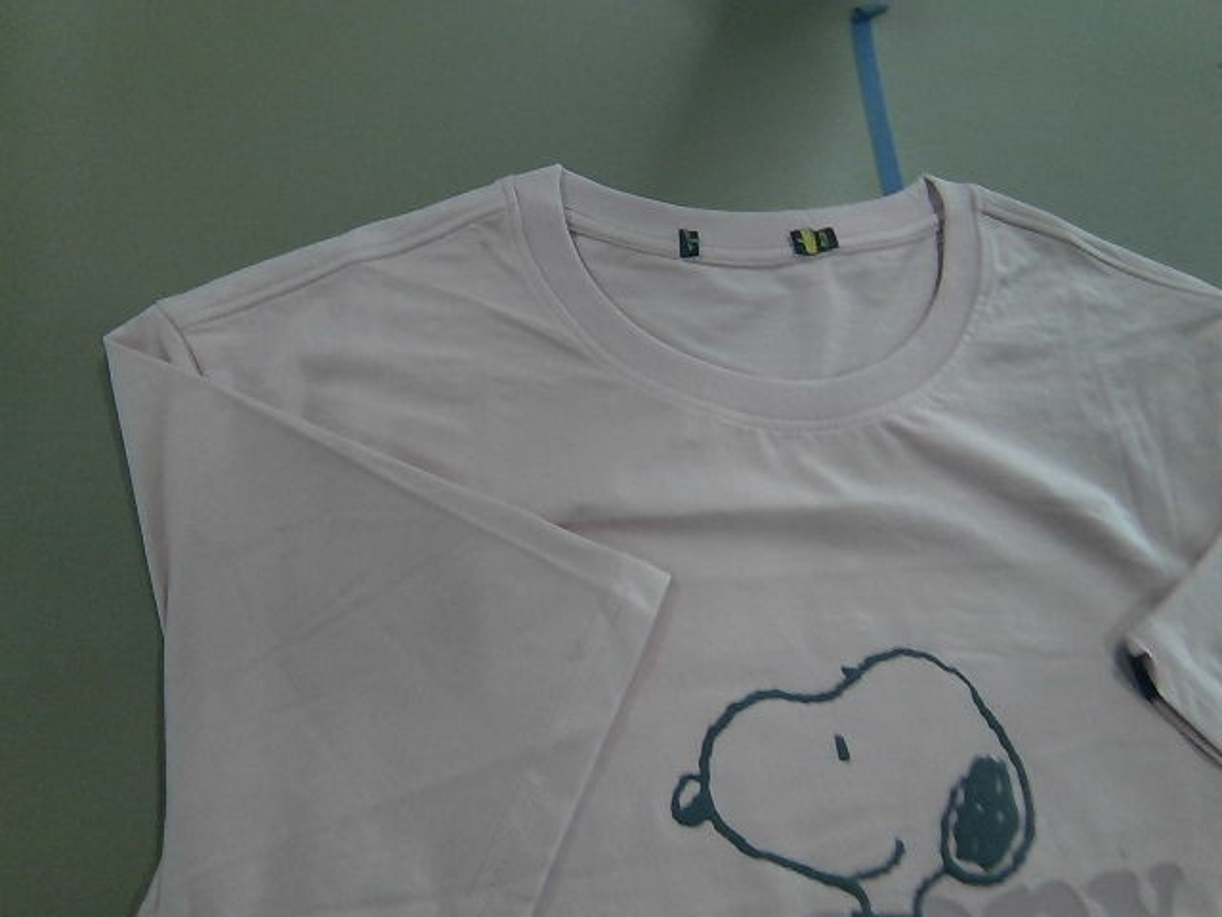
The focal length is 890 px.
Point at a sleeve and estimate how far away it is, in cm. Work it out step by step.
Location: (401, 654)
Opposite edges: (156, 611), (657, 608)
Apparent span = sqrt((657 - 156)^2 + (611 - 608)^2) = 501 px
Physical span ≈ 15.9 cm
Distance = focal length * physical span / apparent span = 890 * 15.9 / 501 = 28.2 cm
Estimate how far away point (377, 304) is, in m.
0.320
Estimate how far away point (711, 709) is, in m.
0.293
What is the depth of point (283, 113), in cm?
34.1
